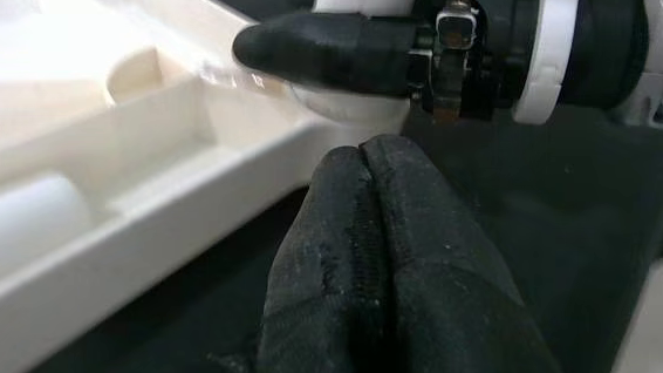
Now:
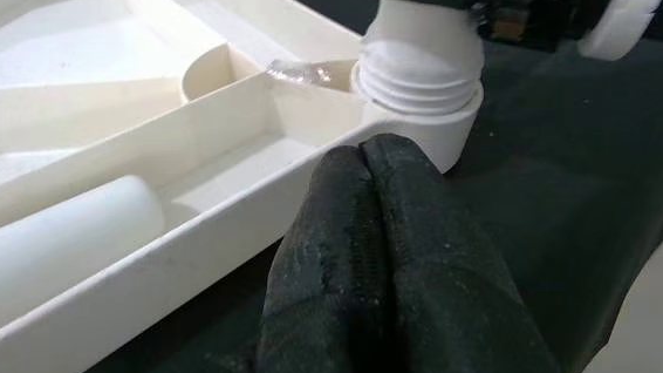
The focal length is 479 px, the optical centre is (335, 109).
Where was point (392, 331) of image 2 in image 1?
on the gripper
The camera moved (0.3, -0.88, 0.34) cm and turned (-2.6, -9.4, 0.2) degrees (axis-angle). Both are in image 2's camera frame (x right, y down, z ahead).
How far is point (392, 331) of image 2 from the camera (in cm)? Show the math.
In image 1: it moves with the camera, so can't triangulate
Depth by eye ≈ 5.9 cm
